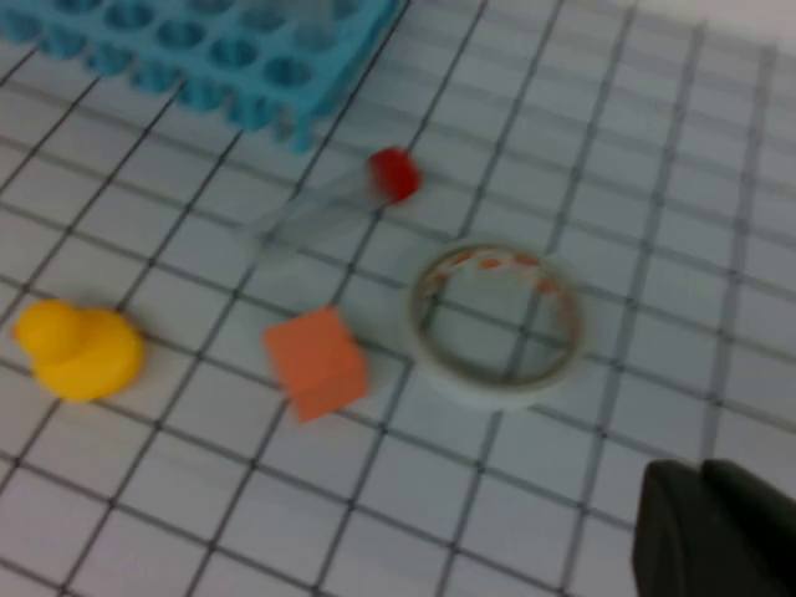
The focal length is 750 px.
Disregarding distance from the camera, which is smaller: the orange block at 319,363 or the tape?
Answer:
the orange block
To get to the blue rack at 241,59, what vertical direction in the photo does the tape need to move in?
Answer:
up
Within the camera frame, is the blue rack at 241,59 situated up or down from the orange block at 319,363?
Answer:
up
For a robot that picked up the tape, which way would it carry it to reach the yellow duck, left or right in the frame?
Answer:
left
